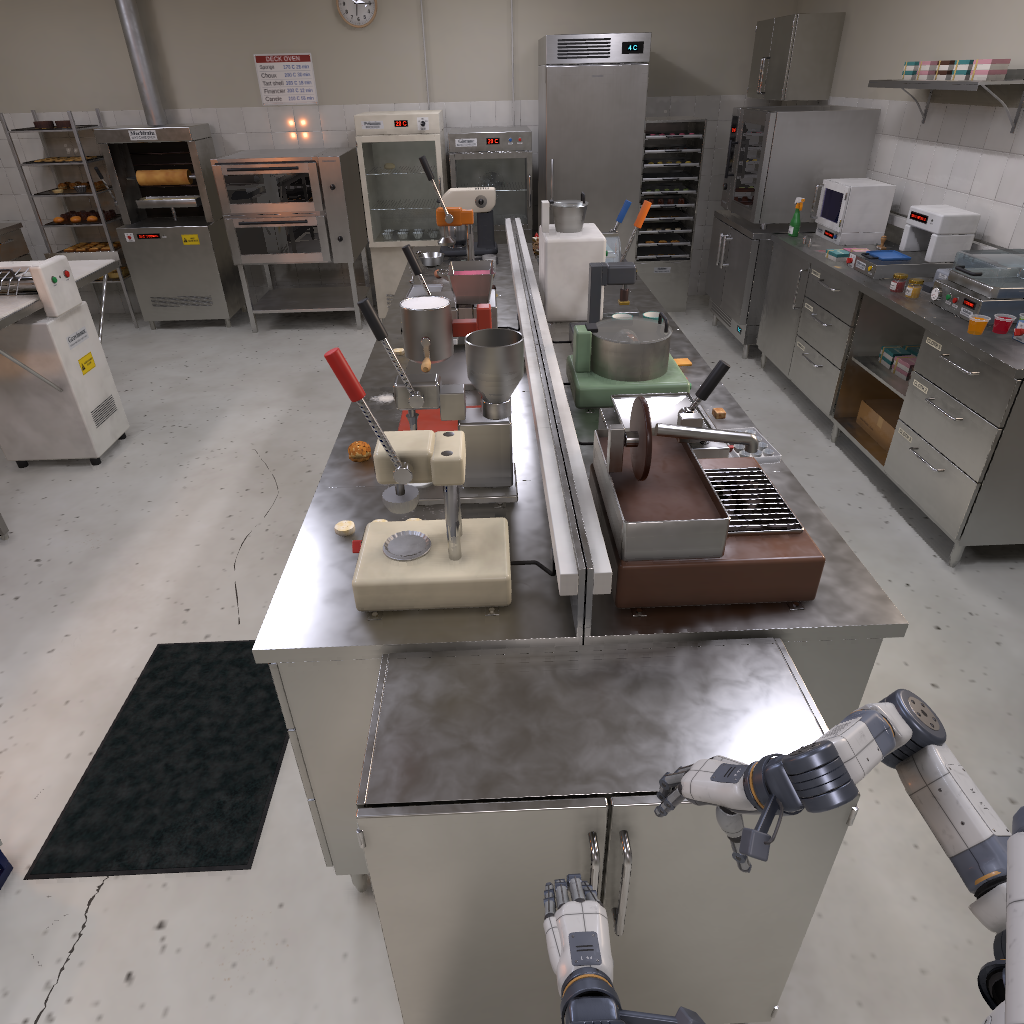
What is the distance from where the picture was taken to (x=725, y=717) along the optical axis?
3.804 ft

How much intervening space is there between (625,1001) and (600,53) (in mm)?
5339

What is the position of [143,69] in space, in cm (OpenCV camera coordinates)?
(-276.5, -332.1, 519.2)

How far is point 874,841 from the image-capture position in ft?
6.155

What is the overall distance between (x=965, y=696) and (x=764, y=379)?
2.822m

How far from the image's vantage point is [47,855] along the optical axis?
1.886 metres

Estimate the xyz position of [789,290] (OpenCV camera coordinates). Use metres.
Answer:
(1.698, -1.355, 4.233)

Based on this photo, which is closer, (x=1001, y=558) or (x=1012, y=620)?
(x=1012, y=620)

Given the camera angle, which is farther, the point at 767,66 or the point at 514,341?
the point at 767,66

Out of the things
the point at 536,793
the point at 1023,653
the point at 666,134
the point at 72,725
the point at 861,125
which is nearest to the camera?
the point at 536,793

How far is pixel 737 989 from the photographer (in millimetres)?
1354

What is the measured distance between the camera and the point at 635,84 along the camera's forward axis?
4.851 m

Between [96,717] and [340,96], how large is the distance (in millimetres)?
5123

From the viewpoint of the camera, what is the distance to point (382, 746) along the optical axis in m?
1.124

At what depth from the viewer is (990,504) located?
2.689 metres

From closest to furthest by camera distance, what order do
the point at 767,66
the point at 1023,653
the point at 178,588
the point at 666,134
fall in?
the point at 1023,653 < the point at 178,588 < the point at 767,66 < the point at 666,134

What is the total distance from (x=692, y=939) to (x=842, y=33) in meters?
5.580

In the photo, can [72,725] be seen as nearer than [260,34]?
Yes

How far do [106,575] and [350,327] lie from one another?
135.11 inches

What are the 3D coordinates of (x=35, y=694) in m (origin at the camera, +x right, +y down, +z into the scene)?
(-1.649, 0.631, 2.394)

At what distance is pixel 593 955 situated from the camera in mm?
789

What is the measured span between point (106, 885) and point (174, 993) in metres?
0.383

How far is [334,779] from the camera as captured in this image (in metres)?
1.499
